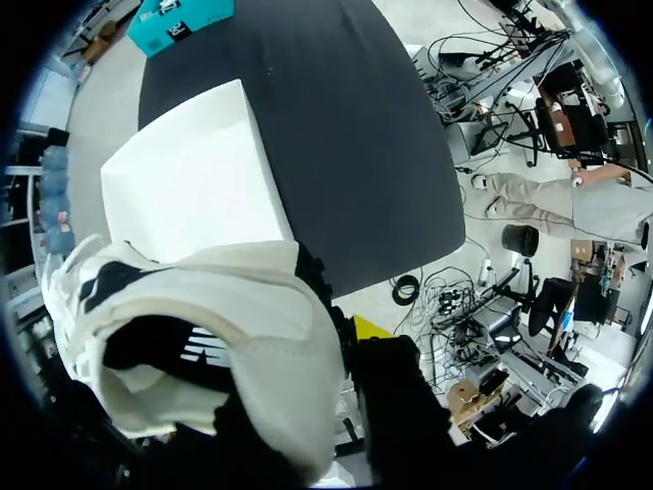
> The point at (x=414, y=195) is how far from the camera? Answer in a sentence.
Relative to the camera, the point at (x=414, y=195) sits at a depth of 426 millimeters.
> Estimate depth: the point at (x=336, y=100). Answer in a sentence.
The distance from the camera to the point at (x=336, y=100) is 374 millimeters.
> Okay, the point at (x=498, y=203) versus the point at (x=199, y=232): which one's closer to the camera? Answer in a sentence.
Out of the point at (x=498, y=203) and the point at (x=199, y=232), closest to the camera is the point at (x=199, y=232).
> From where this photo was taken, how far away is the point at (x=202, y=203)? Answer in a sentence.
In this image, the depth of the point at (x=202, y=203) is roughly 243 millimeters.
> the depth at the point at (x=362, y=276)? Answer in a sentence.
Measured from the camera, the point at (x=362, y=276) is 436 millimeters away.
